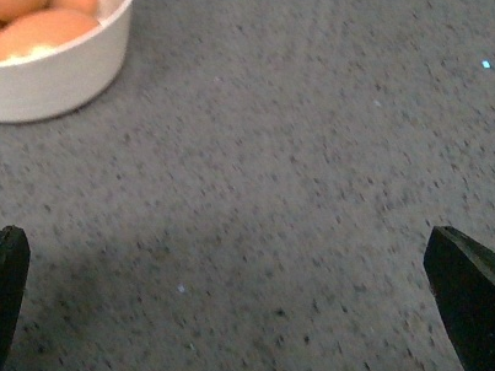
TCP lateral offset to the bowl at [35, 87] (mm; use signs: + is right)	-68
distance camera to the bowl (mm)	206
